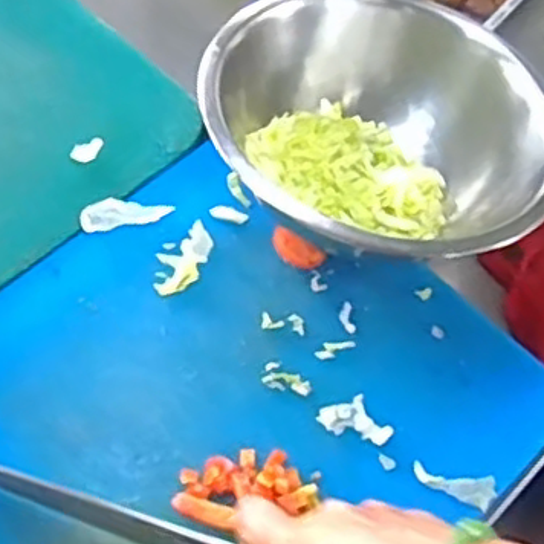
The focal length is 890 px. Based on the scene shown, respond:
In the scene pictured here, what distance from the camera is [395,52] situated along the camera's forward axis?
64.5cm

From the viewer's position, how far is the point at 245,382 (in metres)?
0.56

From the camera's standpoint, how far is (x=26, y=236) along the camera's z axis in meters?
0.60

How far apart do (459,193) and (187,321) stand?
217 millimetres

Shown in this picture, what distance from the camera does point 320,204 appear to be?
0.58 metres

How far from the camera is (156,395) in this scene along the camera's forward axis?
0.56m

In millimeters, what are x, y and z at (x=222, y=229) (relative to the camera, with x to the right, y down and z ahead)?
(-34, -29, 609)

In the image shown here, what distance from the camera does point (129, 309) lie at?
58.0 centimetres

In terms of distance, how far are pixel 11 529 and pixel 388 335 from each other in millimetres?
255

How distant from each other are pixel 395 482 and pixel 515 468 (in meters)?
0.07

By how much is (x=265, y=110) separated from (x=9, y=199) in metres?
0.21

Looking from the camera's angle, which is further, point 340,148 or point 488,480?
point 340,148

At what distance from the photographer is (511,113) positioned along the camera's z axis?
613 millimetres

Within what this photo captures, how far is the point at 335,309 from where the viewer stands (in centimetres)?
58.8

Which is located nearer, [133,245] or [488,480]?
[488,480]

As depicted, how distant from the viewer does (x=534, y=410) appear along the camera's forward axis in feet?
1.86

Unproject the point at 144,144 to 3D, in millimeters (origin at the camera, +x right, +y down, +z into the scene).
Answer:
(-93, -92, 633)

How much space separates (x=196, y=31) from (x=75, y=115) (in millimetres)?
146

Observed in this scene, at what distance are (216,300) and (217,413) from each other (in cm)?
7.5

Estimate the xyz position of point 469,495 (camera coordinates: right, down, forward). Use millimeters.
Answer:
(111, 125, 539)
